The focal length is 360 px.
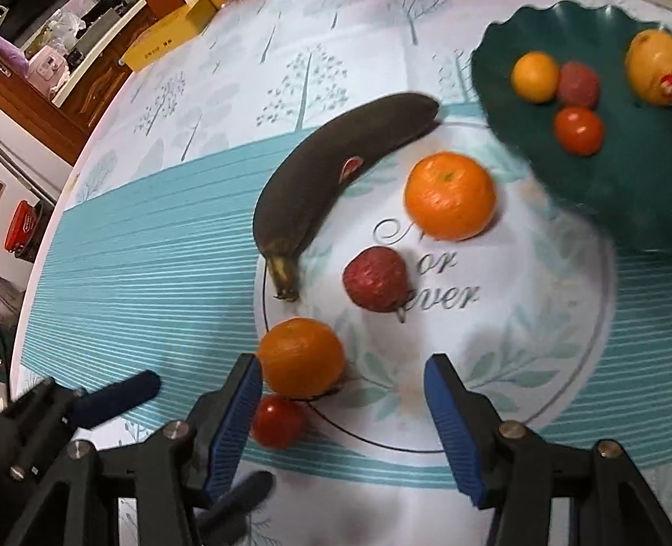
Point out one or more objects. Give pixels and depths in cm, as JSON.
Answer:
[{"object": "white round plate", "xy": [544, 332], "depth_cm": 14.3}, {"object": "blackened banana", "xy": [336, 166], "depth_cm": 19.8}, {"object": "red lychee-like fruit", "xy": [376, 279], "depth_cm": 15.7}, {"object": "dark green dish", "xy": [630, 195], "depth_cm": 14.0}, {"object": "small tomato", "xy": [279, 420], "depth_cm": 15.2}]

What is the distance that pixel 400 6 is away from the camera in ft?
0.953

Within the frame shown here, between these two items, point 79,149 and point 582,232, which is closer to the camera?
point 582,232

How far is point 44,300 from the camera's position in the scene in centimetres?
33.6

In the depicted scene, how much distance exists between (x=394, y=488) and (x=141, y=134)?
455mm

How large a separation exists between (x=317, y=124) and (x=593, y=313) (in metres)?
0.224

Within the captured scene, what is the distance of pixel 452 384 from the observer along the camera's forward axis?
0.098m

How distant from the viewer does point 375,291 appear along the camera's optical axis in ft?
0.513

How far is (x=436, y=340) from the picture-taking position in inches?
6.38

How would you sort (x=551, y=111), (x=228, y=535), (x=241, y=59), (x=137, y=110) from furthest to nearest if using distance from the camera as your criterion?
(x=137, y=110), (x=241, y=59), (x=551, y=111), (x=228, y=535)

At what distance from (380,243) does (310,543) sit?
6.59 inches

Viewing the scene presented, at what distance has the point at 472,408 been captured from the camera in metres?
0.086

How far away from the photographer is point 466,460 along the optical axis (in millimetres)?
74

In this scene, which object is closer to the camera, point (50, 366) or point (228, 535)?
point (228, 535)

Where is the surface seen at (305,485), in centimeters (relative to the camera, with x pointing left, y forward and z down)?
(1.6, 15.6, 10.8)

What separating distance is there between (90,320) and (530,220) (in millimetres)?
359

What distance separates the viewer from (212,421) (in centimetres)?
8.3

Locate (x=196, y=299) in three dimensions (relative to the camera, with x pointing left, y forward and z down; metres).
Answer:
(0.095, 0.228, 0.018)
